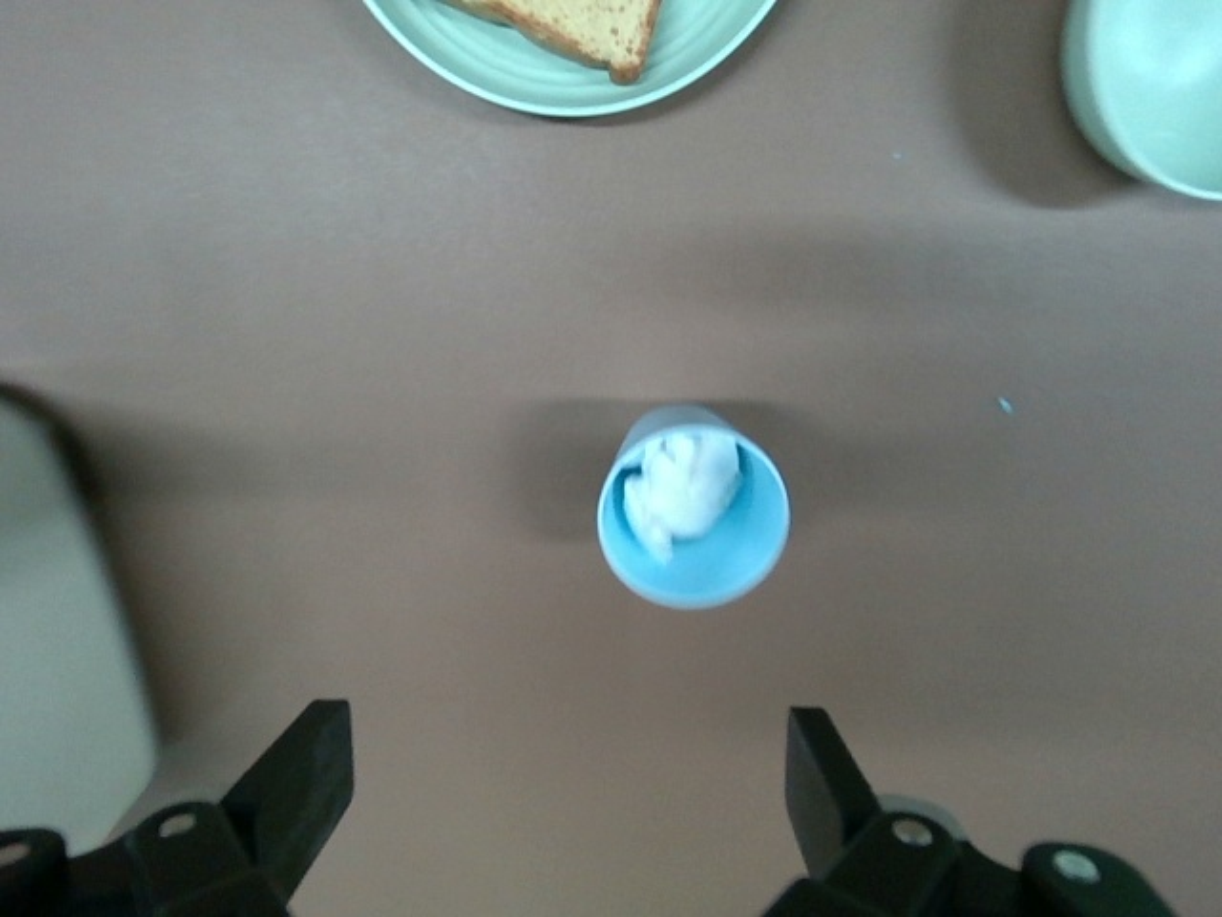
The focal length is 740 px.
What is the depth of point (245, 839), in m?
0.111
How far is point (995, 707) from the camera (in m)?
0.423
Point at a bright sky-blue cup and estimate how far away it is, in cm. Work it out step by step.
Location: (715, 568)
Endpoints: (611, 471), (780, 556)
Size in the image = √((780 - 611)² + (556 - 471)²) = 189 px
True size ≈ 8.2 cm
Depth = focal length · true size / size in the image = 740 · 8.2 / 189 = 32.1 cm
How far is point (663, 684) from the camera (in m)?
0.419
